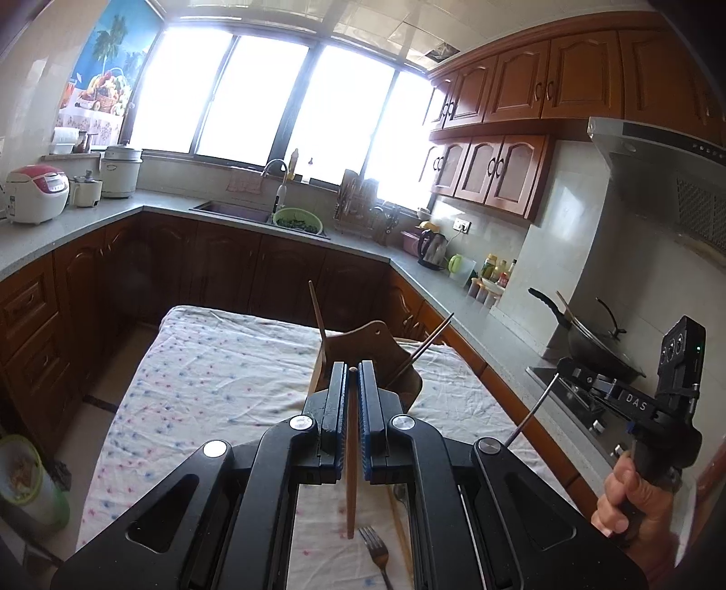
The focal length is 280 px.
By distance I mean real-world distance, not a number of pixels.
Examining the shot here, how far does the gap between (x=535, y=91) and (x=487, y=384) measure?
121.5 centimetres

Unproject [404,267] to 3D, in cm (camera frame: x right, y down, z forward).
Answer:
(28.4, -15.7, 143.3)

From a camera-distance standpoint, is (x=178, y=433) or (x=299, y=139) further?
(x=299, y=139)

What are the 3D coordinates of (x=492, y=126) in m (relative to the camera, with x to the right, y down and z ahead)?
(0.727, -0.869, 1.089)

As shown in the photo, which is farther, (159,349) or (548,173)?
(548,173)

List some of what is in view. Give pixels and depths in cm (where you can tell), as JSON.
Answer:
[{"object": "bin", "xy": [26, 486]}, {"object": "wok", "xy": [590, 345]}, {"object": "dotted white cloth", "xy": [203, 363], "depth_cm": 44.6}, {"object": "wooden chopstick", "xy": [350, 490]}, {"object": "wooden utensil holder", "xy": [380, 353], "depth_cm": 41.0}]

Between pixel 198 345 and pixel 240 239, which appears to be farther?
pixel 240 239

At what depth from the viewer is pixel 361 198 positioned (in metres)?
1.76

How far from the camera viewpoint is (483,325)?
38.40 inches

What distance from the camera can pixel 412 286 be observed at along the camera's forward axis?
128.8cm

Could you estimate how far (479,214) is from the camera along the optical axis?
1659 millimetres

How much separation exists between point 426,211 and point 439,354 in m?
1.66

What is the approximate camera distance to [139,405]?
1.001 ft

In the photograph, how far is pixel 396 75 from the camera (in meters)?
1.71

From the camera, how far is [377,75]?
1704mm

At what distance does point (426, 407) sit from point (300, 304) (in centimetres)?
112.5

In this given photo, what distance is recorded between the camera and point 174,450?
0.27 meters

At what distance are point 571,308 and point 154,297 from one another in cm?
200.1
